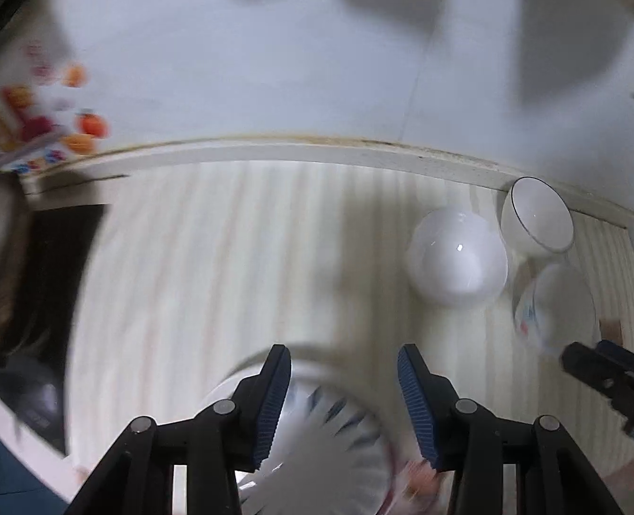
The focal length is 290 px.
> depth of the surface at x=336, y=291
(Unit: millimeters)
Close to 319 mm.
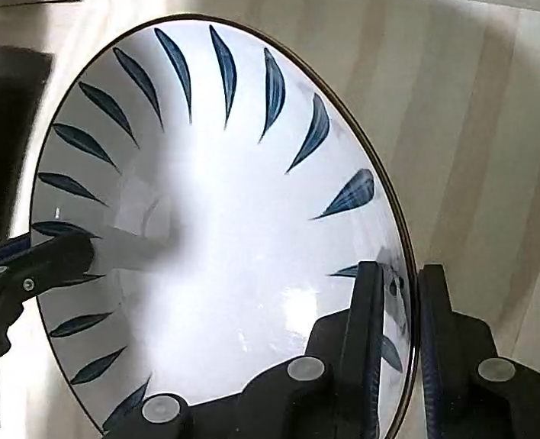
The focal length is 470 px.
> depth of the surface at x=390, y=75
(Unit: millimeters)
Close to 206 mm.
